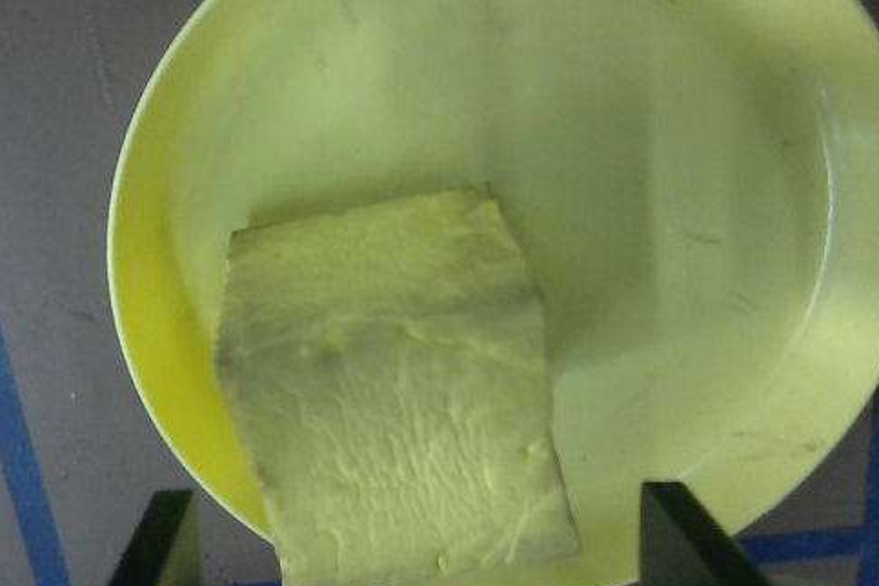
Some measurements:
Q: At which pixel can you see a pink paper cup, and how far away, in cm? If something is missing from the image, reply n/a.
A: n/a
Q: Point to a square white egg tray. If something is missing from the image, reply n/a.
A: n/a
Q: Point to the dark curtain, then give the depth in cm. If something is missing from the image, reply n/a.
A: n/a
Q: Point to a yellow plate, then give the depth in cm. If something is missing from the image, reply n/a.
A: x=712, y=164, 20 centimetres
